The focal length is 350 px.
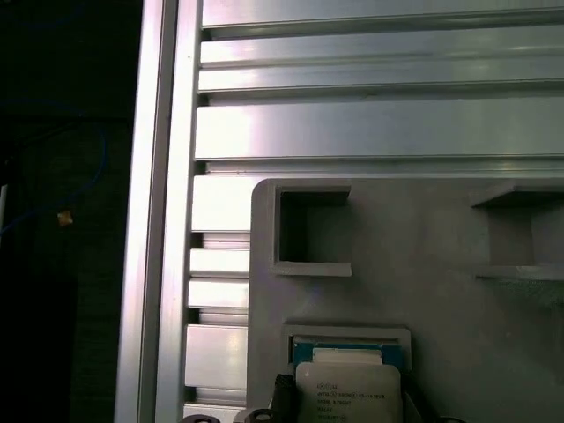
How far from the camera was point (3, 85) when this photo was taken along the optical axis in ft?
3.598

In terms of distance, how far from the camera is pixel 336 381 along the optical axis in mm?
119

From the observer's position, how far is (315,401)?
0.117 metres

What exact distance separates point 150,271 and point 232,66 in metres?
0.115

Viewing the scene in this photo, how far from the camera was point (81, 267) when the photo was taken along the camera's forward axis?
101.3 cm

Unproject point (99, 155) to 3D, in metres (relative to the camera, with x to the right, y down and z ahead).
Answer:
(-0.558, -0.184, 1.045)

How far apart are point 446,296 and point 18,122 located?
132.7 cm

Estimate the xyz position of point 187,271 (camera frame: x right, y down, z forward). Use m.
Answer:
(-0.049, 0.028, 0.177)

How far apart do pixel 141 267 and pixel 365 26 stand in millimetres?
172

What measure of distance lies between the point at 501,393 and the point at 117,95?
1201 millimetres

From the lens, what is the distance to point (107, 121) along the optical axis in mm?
1055

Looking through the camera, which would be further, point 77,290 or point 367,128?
point 77,290

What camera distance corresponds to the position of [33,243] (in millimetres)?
1014

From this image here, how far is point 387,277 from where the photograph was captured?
0.544 feet

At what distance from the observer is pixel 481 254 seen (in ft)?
0.546

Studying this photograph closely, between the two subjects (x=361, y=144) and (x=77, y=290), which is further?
(x=77, y=290)

